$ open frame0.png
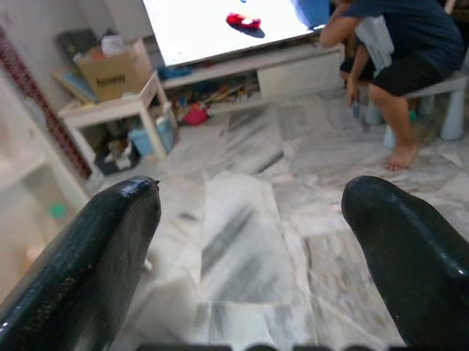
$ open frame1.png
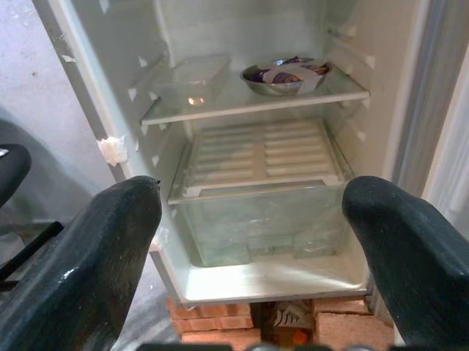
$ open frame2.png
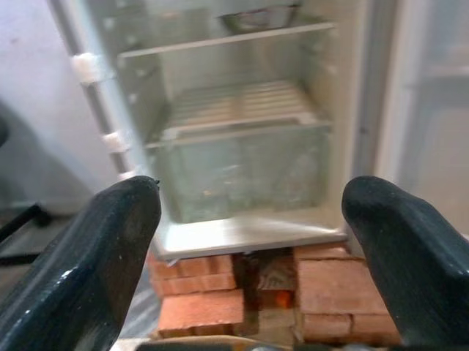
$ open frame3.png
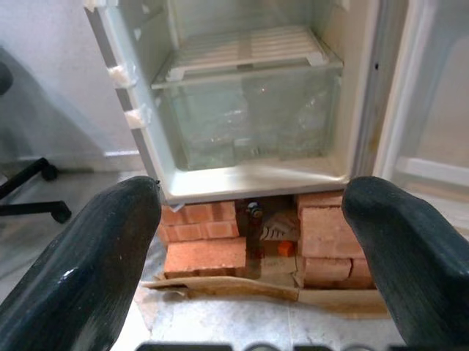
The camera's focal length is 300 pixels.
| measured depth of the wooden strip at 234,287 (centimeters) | 69.8 |
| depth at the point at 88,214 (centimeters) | 6.8 |
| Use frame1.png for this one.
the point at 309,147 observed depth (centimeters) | 64.4 |
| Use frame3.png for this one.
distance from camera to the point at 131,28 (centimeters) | 51.2 |
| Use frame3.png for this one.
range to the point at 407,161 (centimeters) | 43.0 |
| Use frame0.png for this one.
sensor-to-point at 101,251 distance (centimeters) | 6.2 |
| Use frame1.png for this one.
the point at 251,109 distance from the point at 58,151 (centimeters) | 75.1 |
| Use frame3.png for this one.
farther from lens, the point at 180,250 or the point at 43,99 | point at 43,99 |
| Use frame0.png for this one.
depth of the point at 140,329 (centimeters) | 91.8 |
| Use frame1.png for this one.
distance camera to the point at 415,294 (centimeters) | 6.8 |
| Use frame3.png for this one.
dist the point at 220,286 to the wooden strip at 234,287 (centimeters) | 3.4 |
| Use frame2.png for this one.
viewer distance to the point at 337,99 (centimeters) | 53.8 |
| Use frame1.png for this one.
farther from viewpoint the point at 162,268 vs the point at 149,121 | point at 162,268 |
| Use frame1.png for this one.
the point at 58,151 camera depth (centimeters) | 95.1 |
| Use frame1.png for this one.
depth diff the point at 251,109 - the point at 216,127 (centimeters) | -28.8 |
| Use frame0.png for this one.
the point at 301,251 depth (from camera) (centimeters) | 102.7 |
